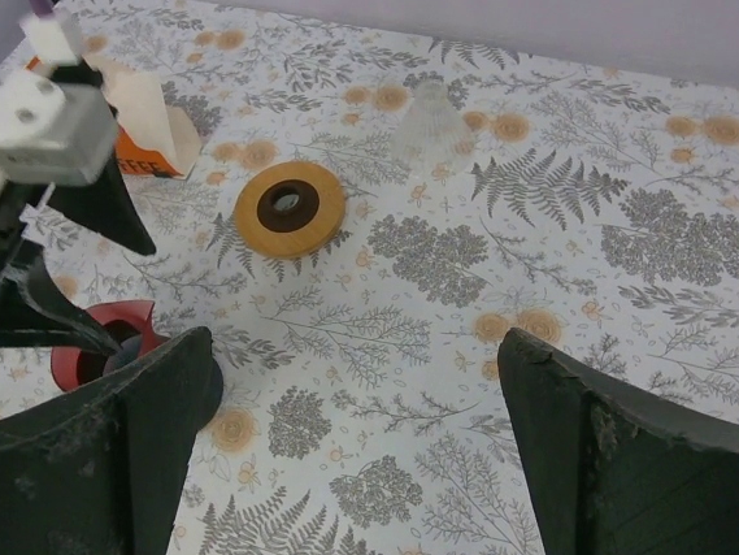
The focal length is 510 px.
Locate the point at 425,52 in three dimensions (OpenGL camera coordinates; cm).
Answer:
(7.0, 28.2, -63.9)

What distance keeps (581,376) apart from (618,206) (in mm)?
462

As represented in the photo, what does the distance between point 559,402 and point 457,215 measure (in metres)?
0.432

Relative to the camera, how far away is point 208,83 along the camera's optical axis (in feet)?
2.179

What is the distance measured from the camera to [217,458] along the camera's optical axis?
1.456 feet

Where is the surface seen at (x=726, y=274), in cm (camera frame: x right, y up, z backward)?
(32.4, 0.2, -46.2)

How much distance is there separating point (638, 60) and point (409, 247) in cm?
35.0

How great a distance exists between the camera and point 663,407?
88 millimetres

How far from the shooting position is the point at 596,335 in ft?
1.481

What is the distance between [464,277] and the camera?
493 millimetres

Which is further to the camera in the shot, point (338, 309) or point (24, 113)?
point (338, 309)

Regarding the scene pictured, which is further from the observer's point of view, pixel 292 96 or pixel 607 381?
pixel 292 96

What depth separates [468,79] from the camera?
0.609m

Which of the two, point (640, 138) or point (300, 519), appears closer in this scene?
point (300, 519)

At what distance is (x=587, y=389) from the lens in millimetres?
97

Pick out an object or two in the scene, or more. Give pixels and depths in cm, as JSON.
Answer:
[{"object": "dripper", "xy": [291, 208], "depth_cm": 53.7}, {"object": "coffee filter", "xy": [430, 112], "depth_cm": 55.9}, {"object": "tabletop", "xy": [596, 254], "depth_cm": 48.7}, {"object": "orange pack", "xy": [148, 160], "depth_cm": 56.8}]

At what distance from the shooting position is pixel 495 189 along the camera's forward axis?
534mm

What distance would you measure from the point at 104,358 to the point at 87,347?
7.8 cm
